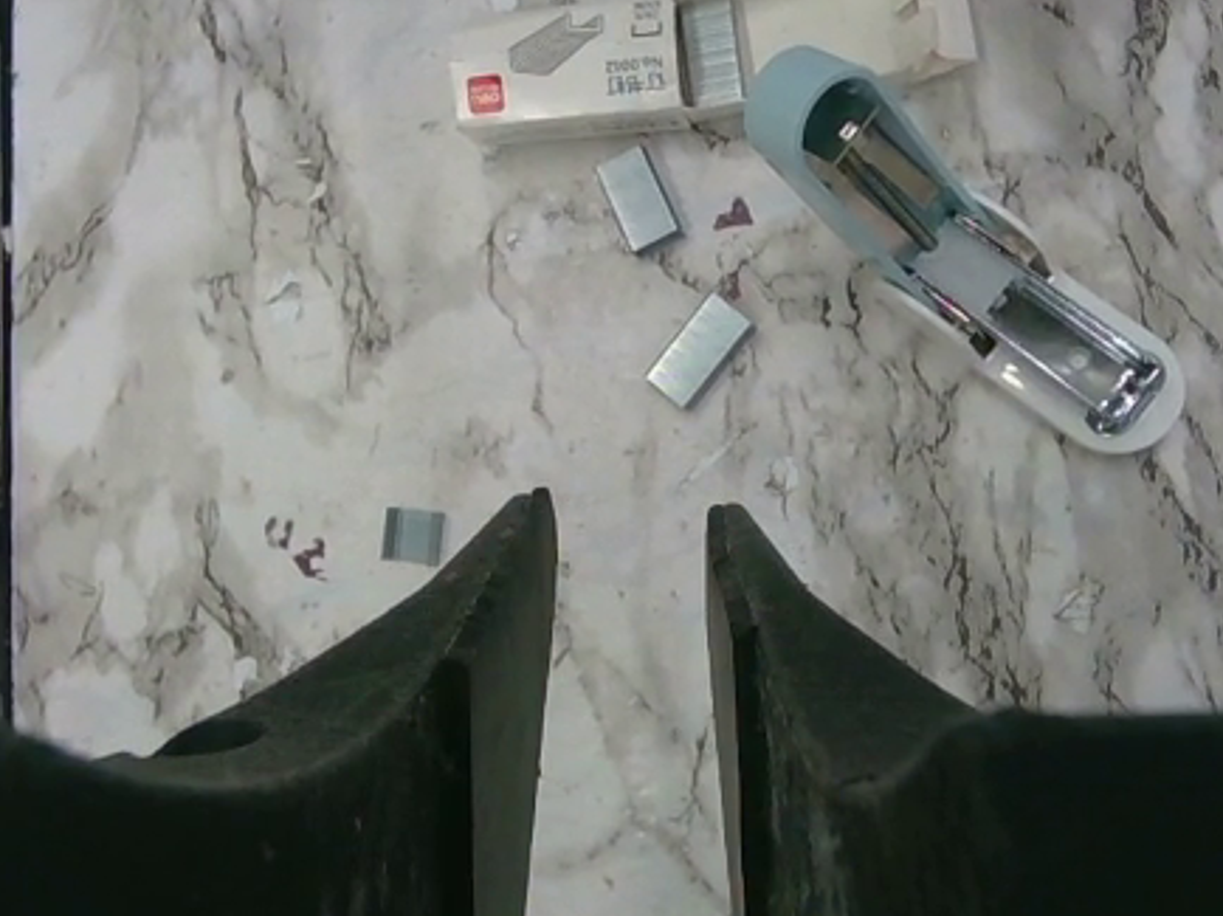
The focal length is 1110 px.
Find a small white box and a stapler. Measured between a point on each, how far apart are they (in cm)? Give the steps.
Small white box: at (663, 60), depth: about 25.0 cm
Stapler: at (962, 266), depth: about 22.9 cm
Offset in the image plane: about 7.9 cm
Depth offset = 25.0 - 22.9 = 2.1 cm
Total distance = sqrt(offset in the image plane^2 + depth offset^2) = sqrt(7.9^2 + 2.1^2) = 8.2 cm
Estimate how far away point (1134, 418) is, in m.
0.234
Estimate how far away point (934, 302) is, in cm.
22.8
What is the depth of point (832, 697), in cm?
8.2
